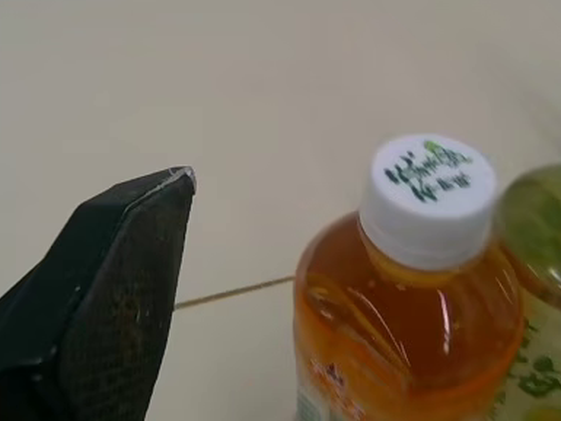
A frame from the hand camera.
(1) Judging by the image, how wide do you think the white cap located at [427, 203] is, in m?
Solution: 0.027 meters
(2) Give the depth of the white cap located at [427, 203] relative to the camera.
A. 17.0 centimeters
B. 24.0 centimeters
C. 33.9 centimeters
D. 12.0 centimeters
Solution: D
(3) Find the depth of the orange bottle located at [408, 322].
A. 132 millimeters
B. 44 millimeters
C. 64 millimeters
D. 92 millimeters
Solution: A
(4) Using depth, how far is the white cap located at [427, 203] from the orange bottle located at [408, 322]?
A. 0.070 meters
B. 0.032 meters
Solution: B
